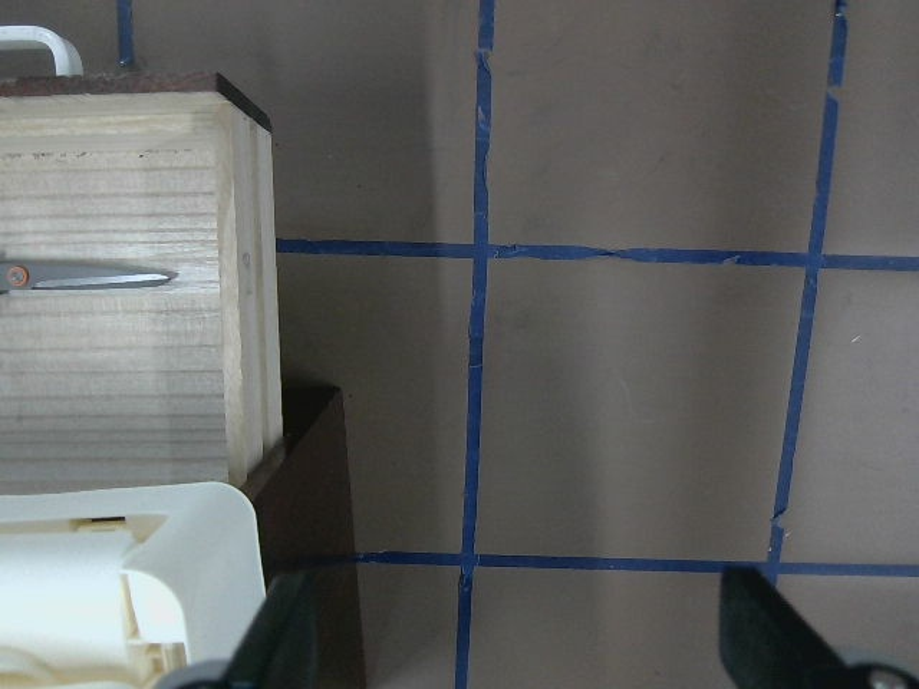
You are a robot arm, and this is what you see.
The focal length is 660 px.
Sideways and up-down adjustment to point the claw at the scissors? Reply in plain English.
Shift it 25.4 centimeters left and 7.8 centimeters up.
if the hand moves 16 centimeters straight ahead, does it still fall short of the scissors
yes
